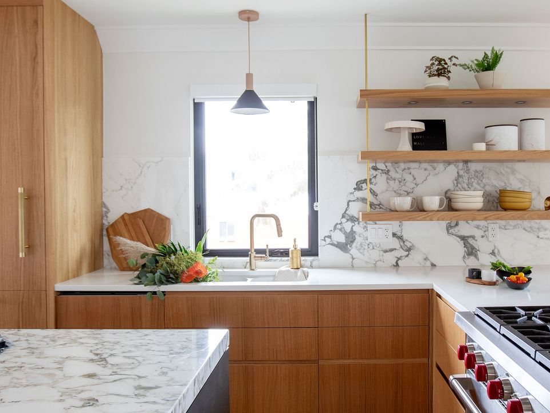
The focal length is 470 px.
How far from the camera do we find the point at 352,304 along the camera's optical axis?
2.34 metres

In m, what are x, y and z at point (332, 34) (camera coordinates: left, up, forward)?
(-0.35, 1.06, 2.89)

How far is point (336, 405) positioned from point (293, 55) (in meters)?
2.04

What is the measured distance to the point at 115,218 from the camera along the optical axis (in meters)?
2.96

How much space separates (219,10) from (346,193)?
1315 mm

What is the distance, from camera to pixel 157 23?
2.85 metres

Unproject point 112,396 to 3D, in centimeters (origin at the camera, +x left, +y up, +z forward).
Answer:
(31, -37, 89)

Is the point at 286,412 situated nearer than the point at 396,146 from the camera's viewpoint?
Yes

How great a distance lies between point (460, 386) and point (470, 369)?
2.6 inches

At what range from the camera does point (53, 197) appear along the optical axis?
92.4 inches

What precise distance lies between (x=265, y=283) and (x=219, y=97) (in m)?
1.27

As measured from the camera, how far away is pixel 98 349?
3.89 ft

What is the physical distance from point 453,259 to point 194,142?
180 centimetres

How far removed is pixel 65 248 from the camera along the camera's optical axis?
2.47 meters

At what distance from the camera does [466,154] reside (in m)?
2.60

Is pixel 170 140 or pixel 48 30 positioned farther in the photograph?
pixel 170 140

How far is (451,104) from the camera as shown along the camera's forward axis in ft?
9.25

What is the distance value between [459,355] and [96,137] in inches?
92.4

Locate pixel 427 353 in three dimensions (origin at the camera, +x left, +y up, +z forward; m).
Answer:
(-0.76, -0.73, 2.34)

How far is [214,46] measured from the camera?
292 cm

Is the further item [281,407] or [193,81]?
[193,81]
